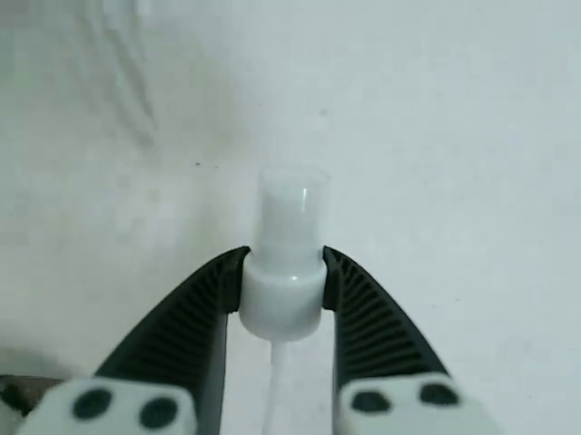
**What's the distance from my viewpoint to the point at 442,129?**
17.6 cm.

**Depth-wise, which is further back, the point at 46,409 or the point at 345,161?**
The point at 345,161.

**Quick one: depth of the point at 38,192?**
17.4 cm.

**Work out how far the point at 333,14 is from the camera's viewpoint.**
15.6 cm.

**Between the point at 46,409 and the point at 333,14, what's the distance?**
15.1 cm.

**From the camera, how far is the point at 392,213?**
18.9 cm.

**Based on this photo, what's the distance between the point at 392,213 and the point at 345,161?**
3.4 cm.

